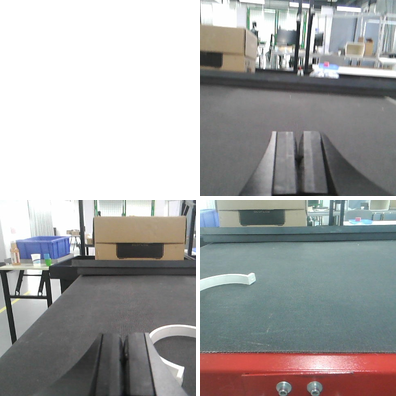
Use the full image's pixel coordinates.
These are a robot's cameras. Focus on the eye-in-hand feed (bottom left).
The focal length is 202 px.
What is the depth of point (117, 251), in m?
1.029
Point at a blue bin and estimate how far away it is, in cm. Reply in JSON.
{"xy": [43, 246], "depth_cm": 158.0}
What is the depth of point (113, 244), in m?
1.021
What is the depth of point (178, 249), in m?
1.026
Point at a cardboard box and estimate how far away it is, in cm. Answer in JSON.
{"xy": [139, 237], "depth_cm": 101.0}
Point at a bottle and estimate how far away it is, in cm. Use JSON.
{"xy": [14, 253], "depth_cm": 148.4}
